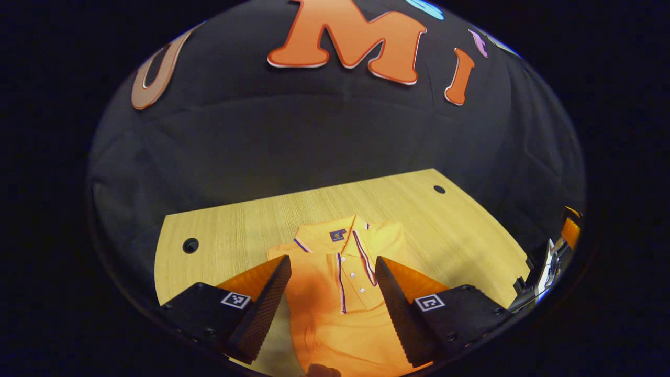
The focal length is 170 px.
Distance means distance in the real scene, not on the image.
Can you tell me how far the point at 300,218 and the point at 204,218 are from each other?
313mm

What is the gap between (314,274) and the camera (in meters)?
0.306

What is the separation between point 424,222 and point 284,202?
0.434 meters

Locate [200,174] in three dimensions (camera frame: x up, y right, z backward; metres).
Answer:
(0.051, -0.370, -0.348)

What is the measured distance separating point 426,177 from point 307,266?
0.636 metres

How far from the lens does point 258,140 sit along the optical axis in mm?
365

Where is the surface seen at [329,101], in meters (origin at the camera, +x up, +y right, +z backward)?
(0.245, -0.014, -0.353)

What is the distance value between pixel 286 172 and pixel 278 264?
37.7 centimetres

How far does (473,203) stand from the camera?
535 millimetres

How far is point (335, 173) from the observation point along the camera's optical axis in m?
0.536

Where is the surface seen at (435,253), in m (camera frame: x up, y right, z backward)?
(-0.187, 0.264, -0.356)

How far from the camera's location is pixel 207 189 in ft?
1.272

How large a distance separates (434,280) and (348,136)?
435 millimetres

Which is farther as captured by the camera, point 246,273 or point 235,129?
point 235,129

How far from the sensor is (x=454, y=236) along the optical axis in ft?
1.310

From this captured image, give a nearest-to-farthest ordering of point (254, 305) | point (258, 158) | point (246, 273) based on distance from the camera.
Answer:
point (254, 305)
point (246, 273)
point (258, 158)

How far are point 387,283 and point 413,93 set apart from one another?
0.560 m

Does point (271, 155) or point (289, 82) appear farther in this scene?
point (271, 155)

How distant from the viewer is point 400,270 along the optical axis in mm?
113

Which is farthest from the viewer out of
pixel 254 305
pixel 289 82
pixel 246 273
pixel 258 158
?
pixel 258 158

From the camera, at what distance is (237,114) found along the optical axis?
29.6 centimetres

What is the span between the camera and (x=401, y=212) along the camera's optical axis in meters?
0.482

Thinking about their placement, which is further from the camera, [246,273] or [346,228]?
[346,228]
